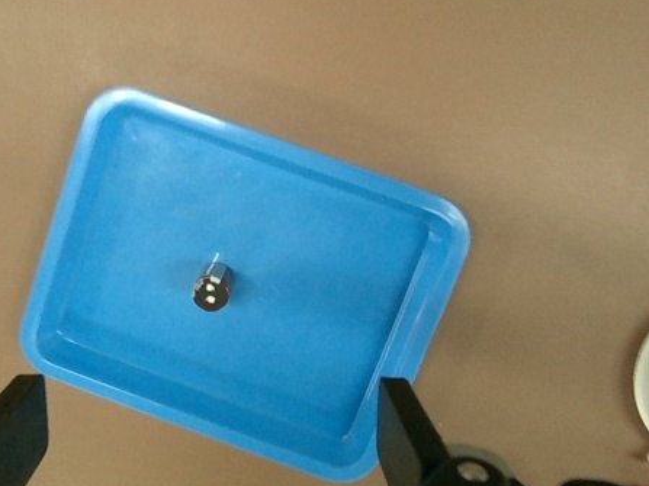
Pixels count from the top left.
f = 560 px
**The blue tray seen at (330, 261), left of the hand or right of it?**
right

